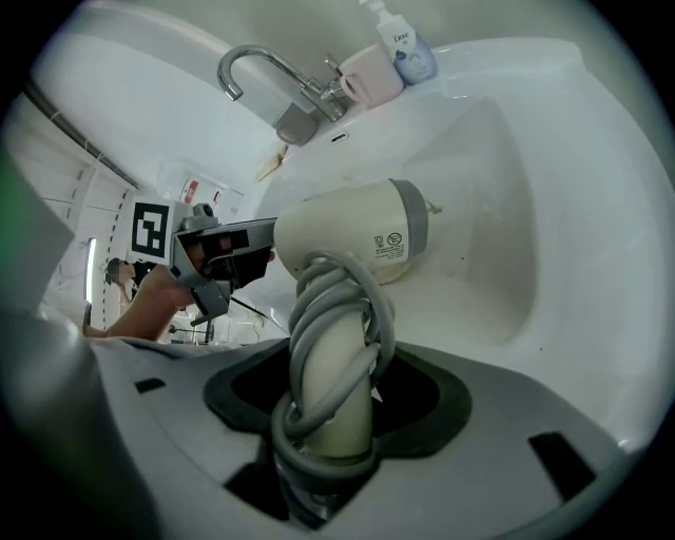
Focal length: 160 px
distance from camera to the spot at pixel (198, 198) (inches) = 39.1
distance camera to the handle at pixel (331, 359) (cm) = 6.7
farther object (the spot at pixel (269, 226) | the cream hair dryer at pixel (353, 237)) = spot at pixel (269, 226)
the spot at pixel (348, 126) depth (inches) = 10.7
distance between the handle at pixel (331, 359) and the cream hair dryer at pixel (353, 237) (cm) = 7.2
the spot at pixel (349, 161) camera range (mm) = 358
